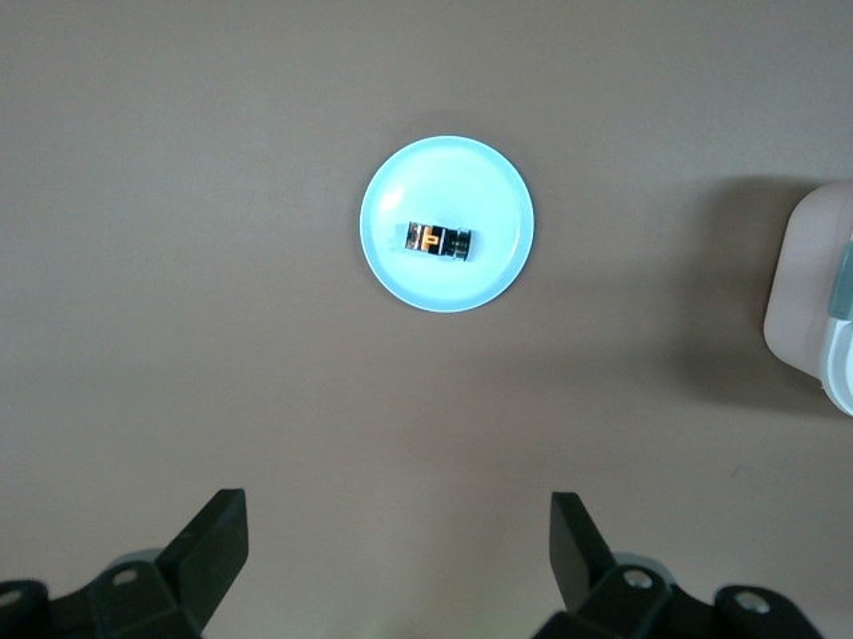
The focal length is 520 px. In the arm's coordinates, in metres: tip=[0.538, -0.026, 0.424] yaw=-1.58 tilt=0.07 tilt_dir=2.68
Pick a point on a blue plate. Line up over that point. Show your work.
Blue plate: at (451, 183)
Where the gripper would land: (433, 322)
Offset right in the picture ≈ 0.022 m
Offset up in the picture ≈ 0.153 m
Picture right, in the arm's axes = (cos(yaw), sin(yaw)) = (cos(-1.58), sin(-1.58)) = (-0.009, -1.000)
Picture up, in the arm's axes = (-sin(yaw), cos(yaw)) = (1.000, -0.009)
Move = offset right × picture right + offset up × picture up = 0.022 × (-0.009, -1.000) + 0.153 × (1.000, -0.009) = (0.153, -0.023) m
New position = tip + move = (0.538, -0.026) + (0.153, -0.023) = (0.691, -0.049) m
Distance to move = √(0.153² + (-0.023)²) = 0.155 m
Lined up to begin with (within 0.02 m)? 0.155 ≥ 0.02, so no
